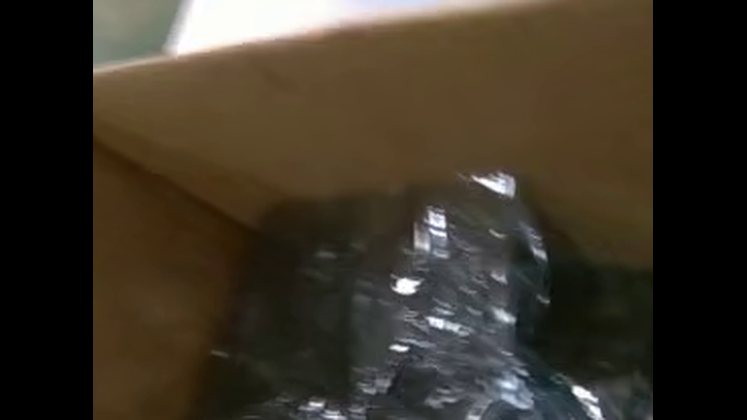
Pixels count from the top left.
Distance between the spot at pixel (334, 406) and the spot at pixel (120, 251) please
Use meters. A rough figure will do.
0.10

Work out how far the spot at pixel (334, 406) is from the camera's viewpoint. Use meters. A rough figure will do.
0.27

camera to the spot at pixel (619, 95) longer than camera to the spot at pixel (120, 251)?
No.

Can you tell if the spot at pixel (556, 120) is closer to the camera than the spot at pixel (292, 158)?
Yes.

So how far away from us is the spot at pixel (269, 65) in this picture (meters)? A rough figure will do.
0.22

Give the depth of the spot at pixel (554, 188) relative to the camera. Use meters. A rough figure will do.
0.24

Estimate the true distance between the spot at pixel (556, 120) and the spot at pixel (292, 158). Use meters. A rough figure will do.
0.10

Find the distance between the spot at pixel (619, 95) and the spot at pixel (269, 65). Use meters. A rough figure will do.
0.09

